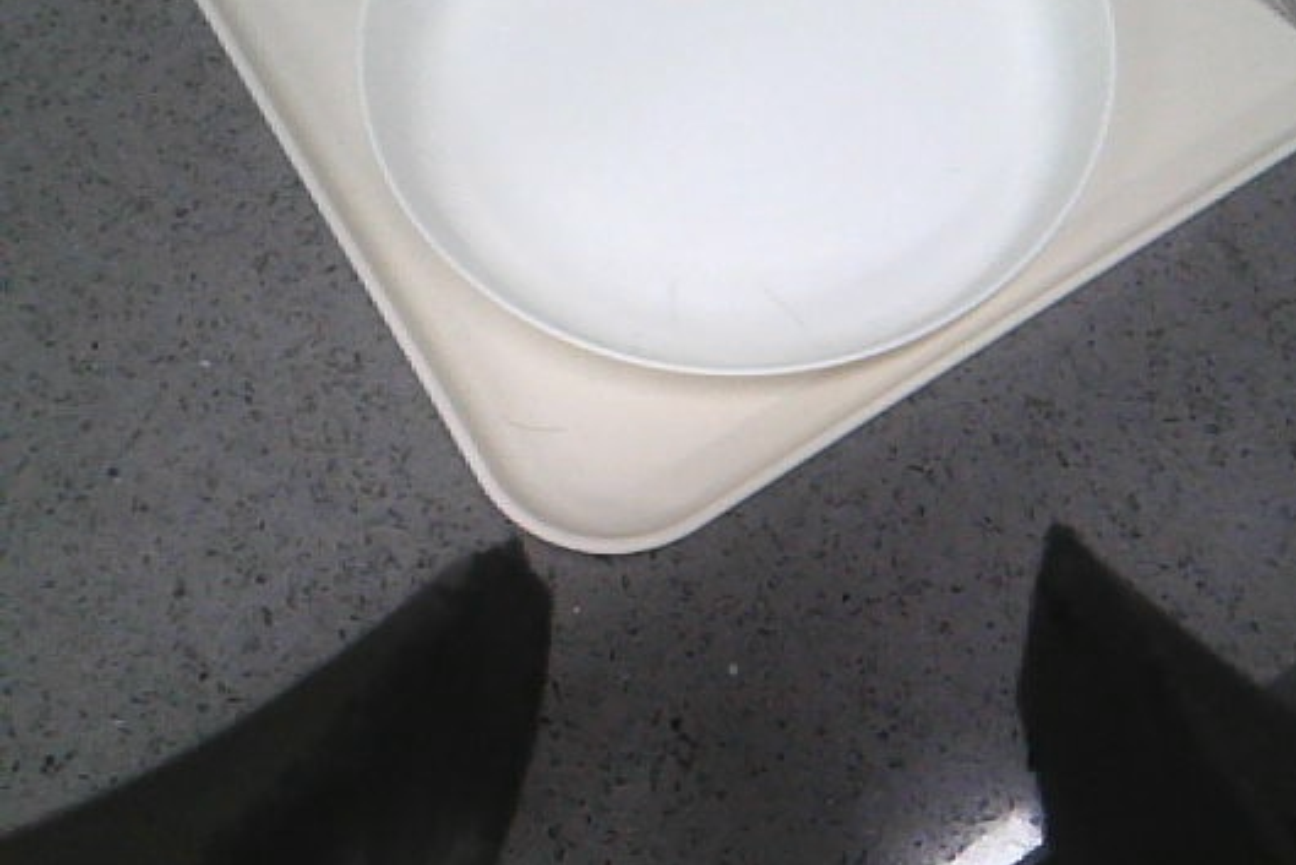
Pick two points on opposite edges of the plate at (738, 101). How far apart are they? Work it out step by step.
Physical span ≈ 18.1 cm
Opposite edges: (363, 102), (1108, 102)
Span in pixels = 1108 - 363 = 745 px
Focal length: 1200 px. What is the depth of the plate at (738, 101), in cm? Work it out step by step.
Distance = focal length * physical span / span in pixels = 1200 * 18.1 / 745 = 29.2 cm
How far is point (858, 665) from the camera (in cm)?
25.9
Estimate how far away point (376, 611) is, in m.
0.262
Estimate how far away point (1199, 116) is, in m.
0.313
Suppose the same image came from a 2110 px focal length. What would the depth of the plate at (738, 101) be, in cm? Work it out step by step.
Distance = focal length * physical span / span in pixels = 2110 * 18.1 / 745 = 51.3 cm
